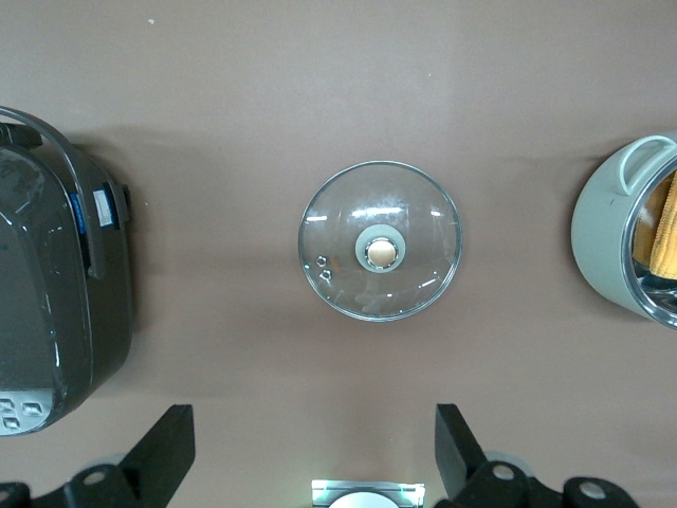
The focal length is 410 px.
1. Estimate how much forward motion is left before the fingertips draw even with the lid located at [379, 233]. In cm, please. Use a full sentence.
The remaining forward travel before the fingers are even with the lid located at [379, 233] is 40.0 centimeters.
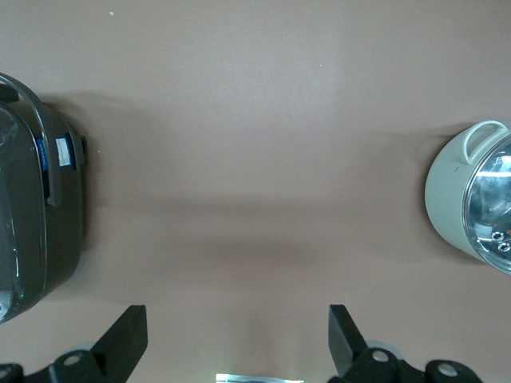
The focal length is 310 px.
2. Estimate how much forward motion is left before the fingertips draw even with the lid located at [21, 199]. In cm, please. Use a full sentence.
The remaining forward travel before the fingers are even with the lid located at [21, 199] is 25.7 centimeters.
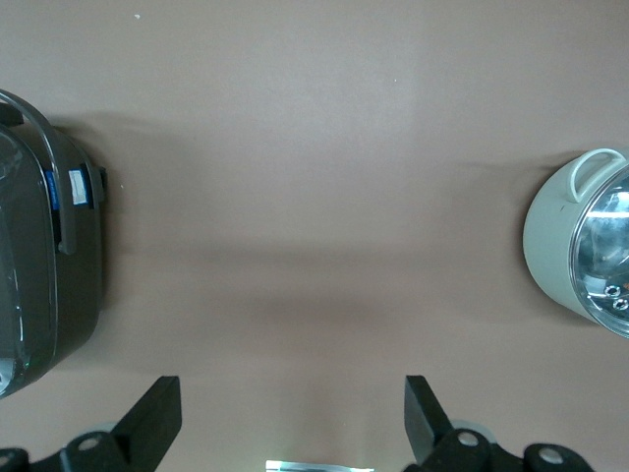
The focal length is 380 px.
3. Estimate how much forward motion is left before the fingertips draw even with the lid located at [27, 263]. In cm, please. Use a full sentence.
The remaining forward travel before the fingers are even with the lid located at [27, 263] is 25.8 centimeters.
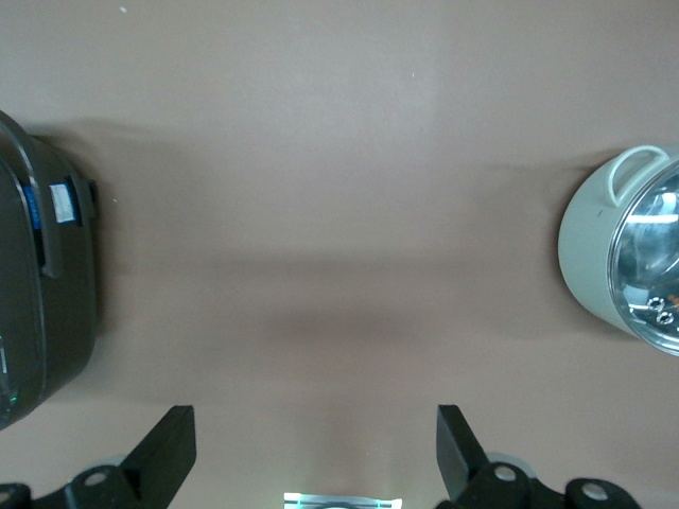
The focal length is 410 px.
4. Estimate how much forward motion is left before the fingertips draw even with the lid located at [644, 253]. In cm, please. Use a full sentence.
The remaining forward travel before the fingers are even with the lid located at [644, 253] is 28.7 centimeters.
